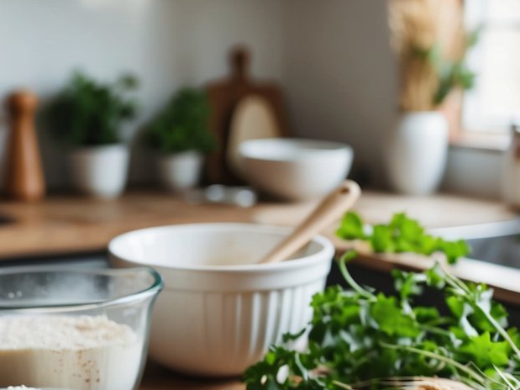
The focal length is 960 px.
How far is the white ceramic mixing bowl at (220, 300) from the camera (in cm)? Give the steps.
Edges: (108, 254), (334, 254)
Physical size parallel to the image plane ≈ 27.5 cm
Size in the image = 334 − 108 = 226 px
Distance = focal length × physical size / size in the image = 960 × 27.5 / 226 = 116.8 cm
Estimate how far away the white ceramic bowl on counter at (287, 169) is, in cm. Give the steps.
Edges: (236, 164), (348, 174)
Physical size parallel to the image plane ≈ 32.1 cm
Size in the image = √((348 − 236)² + (174 − 164)²) = 112 px
Distance = focal length × physical size / size in the image = 960 × 32.1 / 112 = 275.1 cm
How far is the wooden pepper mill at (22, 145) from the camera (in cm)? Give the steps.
Edges: (17, 90), (26, 201)
Physical size parallel to the image plane ≈ 33.3 cm
Size in the image = √((26 − 17)² + (201 − 90)²) = 111 px
Distance = focal length × physical size / size in the image = 960 × 33.3 / 111 = 288.0 cm
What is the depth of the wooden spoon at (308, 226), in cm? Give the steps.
Edges: (272, 263), (355, 182)
Physical size parallel to the image plane ≈ 15.4 cm
Size in the image = √((355 − 272)² + (263 − 182)²) = 116 px
Distance = focal length × physical size / size in the image = 960 × 15.4 / 116 = 127.4 cm
